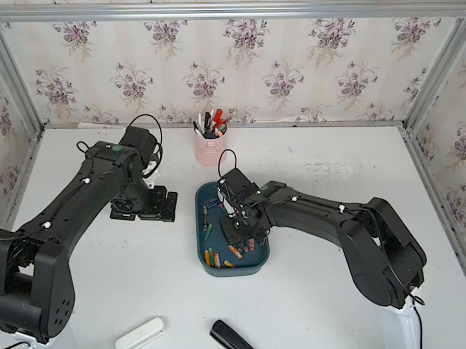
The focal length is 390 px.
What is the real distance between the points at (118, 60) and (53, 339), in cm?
79.4
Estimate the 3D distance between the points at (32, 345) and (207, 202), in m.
0.572
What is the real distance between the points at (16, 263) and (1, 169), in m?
0.675
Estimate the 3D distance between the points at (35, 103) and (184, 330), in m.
0.804
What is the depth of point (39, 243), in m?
0.481
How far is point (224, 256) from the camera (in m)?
0.941
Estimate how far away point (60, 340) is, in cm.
55.3
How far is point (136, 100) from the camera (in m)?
1.206
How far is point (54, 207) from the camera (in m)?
0.527
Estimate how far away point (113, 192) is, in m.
0.611
